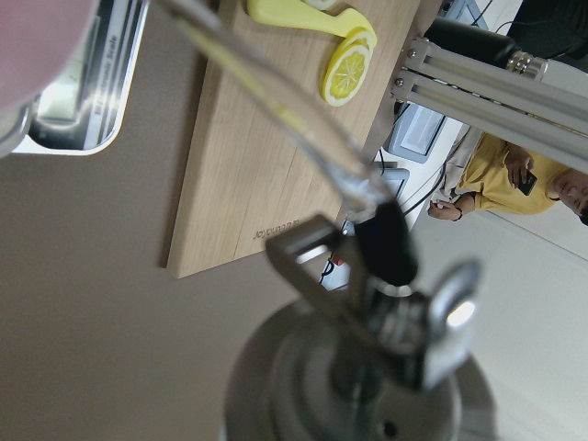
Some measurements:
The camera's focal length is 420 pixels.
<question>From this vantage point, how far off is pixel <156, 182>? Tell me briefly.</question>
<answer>Pixel <156, 182> appears at a camera distance of 0.308 m.</answer>
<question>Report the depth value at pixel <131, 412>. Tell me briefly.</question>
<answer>The range from the camera to pixel <131, 412> is 0.434 m.</answer>
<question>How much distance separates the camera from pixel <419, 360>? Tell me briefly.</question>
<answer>Relative to the camera, pixel <419, 360> sits at a depth of 0.177 m.</answer>
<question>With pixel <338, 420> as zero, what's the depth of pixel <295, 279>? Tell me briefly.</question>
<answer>With pixel <338, 420> set to zero depth, pixel <295, 279> sits at 0.028 m.</answer>
